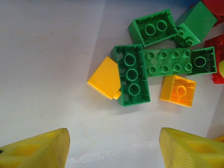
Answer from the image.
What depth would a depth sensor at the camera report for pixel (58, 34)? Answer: 6.0 inches.
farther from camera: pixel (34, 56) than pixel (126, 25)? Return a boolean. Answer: False
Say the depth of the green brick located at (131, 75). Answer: 6.0 inches.
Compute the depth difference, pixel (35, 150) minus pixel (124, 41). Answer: -4.0 inches.
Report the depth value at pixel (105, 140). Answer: 6.3 inches.
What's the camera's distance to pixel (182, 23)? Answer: 6.0 inches.
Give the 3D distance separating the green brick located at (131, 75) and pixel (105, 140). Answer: 3.2 inches.
